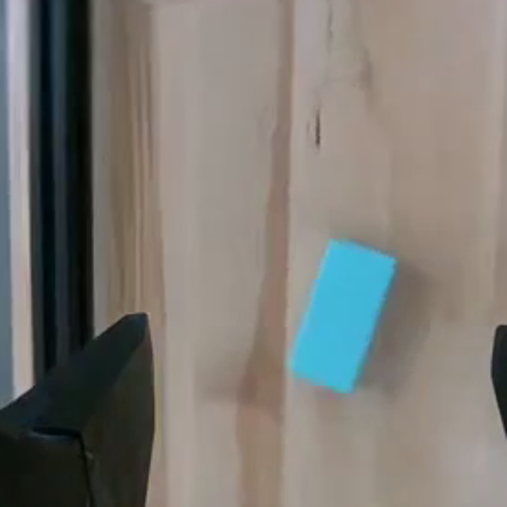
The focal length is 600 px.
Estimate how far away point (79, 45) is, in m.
0.27
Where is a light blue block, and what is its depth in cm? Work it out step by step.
Pixel: (340, 315)
Endpoints: (319, 385), (365, 245)
Size in the image = √((365 − 319)² + (385 − 245)²) = 147 px
Actual size ≈ 6.1 cm
Depth = focal length × actual size ÷ size in the image = 600 × 6.1 ÷ 147 = 24.9 cm
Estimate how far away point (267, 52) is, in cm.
25.7
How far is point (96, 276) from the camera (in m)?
0.28
